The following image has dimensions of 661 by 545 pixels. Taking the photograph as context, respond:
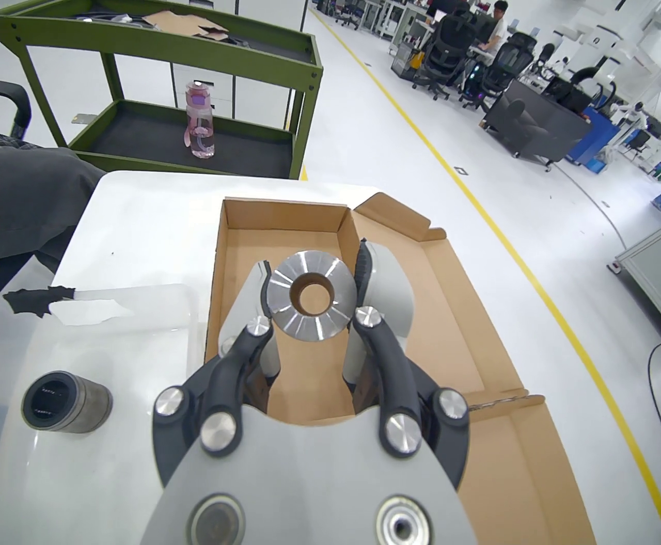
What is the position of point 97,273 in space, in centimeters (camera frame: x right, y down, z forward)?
(-33.3, 1.6, 35.0)

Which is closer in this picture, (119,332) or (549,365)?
(119,332)

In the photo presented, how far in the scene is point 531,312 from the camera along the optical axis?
1.36 meters

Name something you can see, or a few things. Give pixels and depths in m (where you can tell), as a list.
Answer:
- pink water bottle (198, 121)
- green cart (154, 50): 0.474 m

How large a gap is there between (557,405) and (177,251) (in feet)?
5.32

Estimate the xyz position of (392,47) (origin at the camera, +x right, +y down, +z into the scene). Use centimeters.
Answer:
(123.6, -389.7, 426.3)

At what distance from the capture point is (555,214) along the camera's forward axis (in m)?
2.28

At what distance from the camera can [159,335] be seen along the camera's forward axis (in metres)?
0.32

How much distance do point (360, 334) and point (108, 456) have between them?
1.112 feet

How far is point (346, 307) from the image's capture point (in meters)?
0.11

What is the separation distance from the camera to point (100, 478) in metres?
0.23

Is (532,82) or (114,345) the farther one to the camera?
(532,82)

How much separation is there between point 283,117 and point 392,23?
474.7 cm

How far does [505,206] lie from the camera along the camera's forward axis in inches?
80.59

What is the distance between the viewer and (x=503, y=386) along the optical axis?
0.39 metres

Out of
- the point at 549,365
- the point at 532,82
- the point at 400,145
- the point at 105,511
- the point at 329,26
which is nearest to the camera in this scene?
the point at 105,511

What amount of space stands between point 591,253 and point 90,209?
128.63 inches

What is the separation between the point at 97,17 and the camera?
58.3 centimetres
